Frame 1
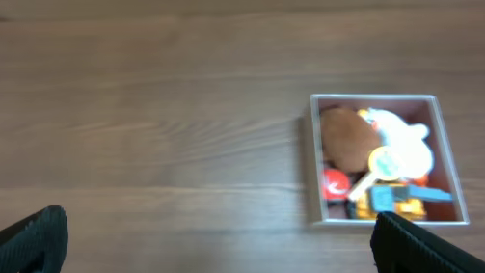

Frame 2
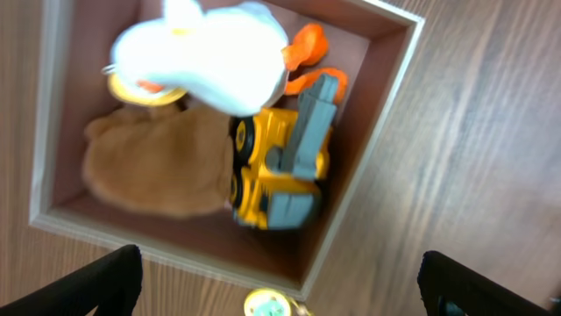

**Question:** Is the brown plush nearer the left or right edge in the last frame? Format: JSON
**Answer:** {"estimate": "left"}

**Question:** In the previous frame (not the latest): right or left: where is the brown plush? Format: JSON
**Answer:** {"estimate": "right"}

